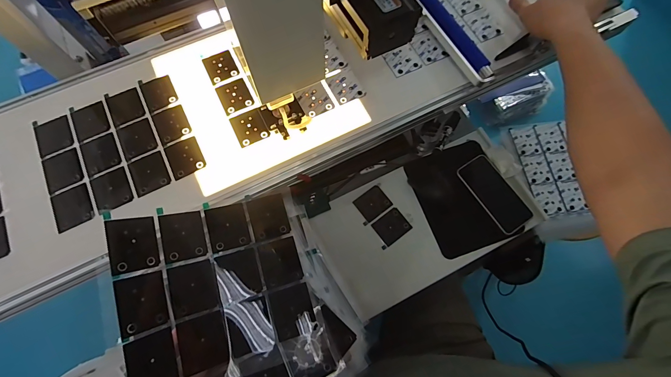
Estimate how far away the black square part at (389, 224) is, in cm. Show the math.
Edge pixels: (379, 237), (405, 217)
Actual size ≈ 6.4 cm
Size in pixels = √((405 - 379)² + (237 - 217)²) = 33 px
Focal length ≈ 320 px
Depth = focal length · actual size / size in pixels = 320 · 6.4 / 33 = 62.1 cm
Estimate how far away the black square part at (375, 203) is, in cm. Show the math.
Edge pixels: (360, 212), (385, 194)
Actual size ≈ 6.4 cm
Size in pixels = √((385 - 360)² + (212 - 194)²) = 31 px
Depth = focal length · actual size / size in pixels = 320 · 6.4 / 31 = 66.1 cm
